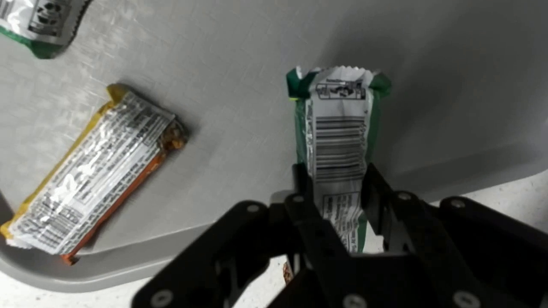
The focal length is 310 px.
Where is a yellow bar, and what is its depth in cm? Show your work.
Location: (90, 180)
Endpoints: (43, 250), (154, 105)
Apparent span = sqrt((154 - 43)^2 + (250 - 105)^2) = 183 px
Actual span: about 11.0 cm
Distance from the camera = focal length * actual span / apparent span = 310 * 11.0 / 183 = 18.6 cm
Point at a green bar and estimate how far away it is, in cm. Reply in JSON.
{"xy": [341, 128], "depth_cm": 14.4}
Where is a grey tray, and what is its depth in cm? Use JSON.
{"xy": [240, 141], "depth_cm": 20.2}
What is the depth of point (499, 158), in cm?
22.3
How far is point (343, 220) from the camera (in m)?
0.157
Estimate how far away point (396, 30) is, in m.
0.188
